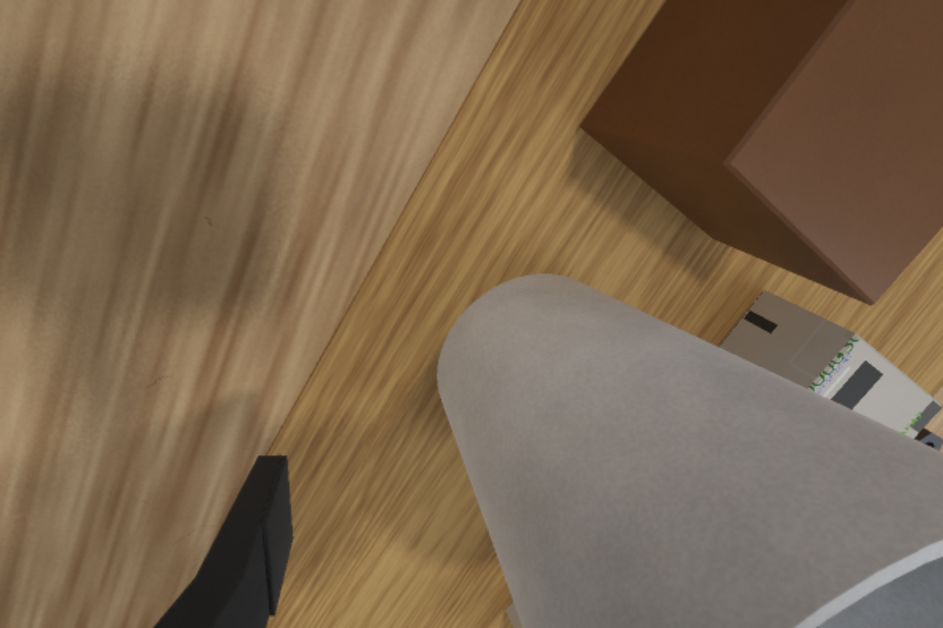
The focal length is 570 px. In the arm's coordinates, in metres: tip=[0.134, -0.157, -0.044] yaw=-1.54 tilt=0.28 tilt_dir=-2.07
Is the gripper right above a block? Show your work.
Block: pixel (815, 75)
Going straight down, the gripper lands at: (382, 356)
Offset right in the picture ≈ 0.065 m
Offset up in the picture ≈ 0.072 m
Picture right, in the arm's axes = (cos(yaw), sin(yaw)) = (cos(-1.54), sin(-1.54)) = (0.031, -1.000)
Picture up, in the arm's axes = (-sin(yaw), cos(yaw)) = (1.000, 0.031)
Move = offset right × picture right + offset up × picture up = 0.065 × (0.031, -1.000) + 0.072 × (1.000, 0.031) = (0.074, -0.063) m
New position = tip + move = (0.134, -0.157) + (0.074, -0.063) = (0.208, -0.220) m
Distance to move = √(0.074² + (-0.063)²) = 0.097 m
Lined up (within 0.02 m)? 0.097 ≥ 0.02, so no
